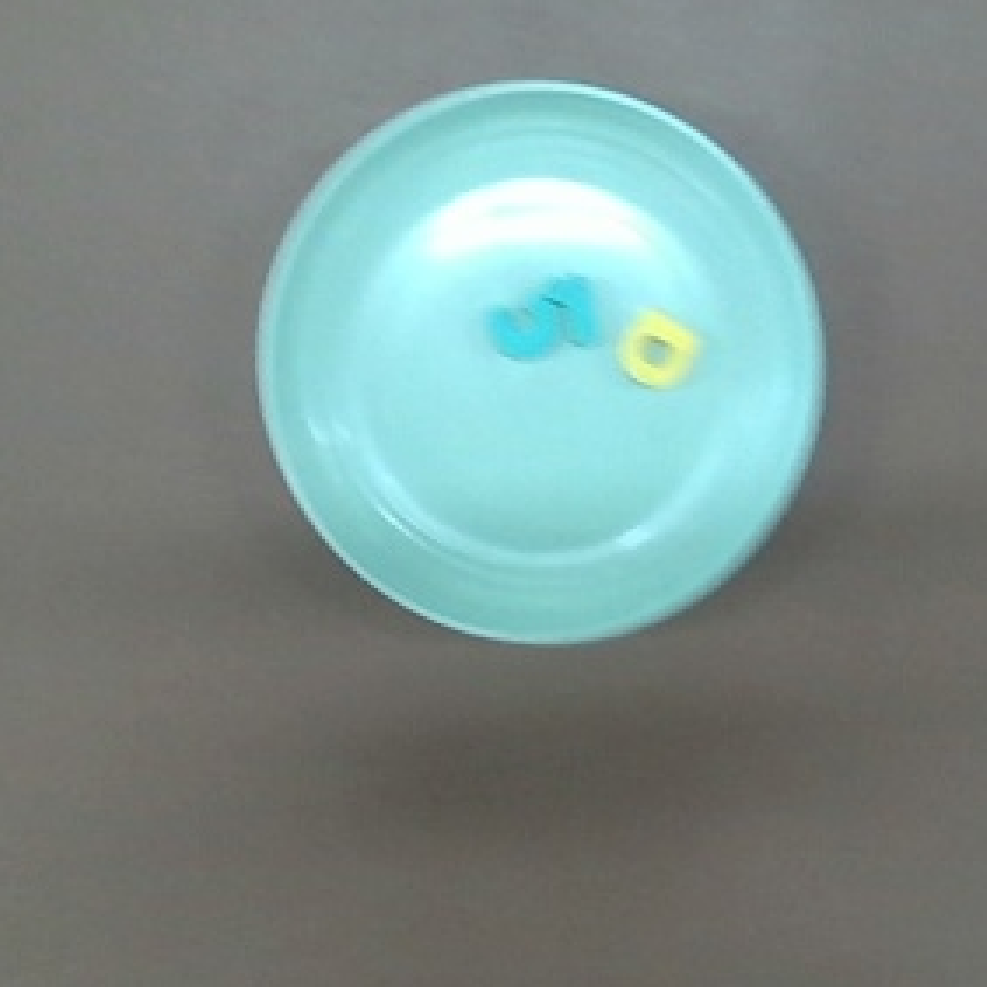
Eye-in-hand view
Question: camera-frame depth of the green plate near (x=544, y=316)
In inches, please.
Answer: 19.5 inches

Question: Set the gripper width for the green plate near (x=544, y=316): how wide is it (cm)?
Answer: 19.8 centimetres

